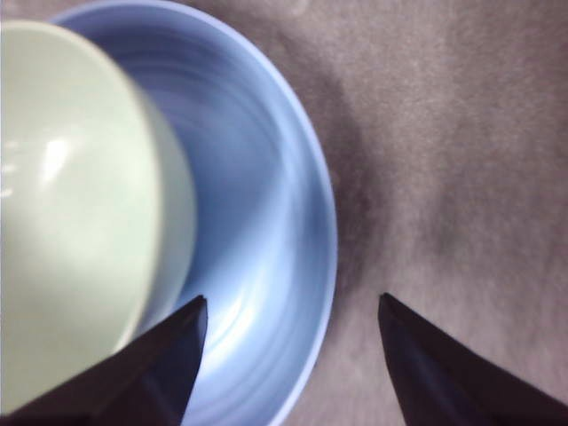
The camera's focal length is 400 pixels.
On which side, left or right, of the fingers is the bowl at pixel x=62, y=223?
Left

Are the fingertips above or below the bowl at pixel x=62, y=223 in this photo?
Below

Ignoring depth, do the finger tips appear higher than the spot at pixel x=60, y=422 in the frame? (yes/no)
Yes

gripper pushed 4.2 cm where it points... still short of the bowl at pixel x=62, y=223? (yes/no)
Yes

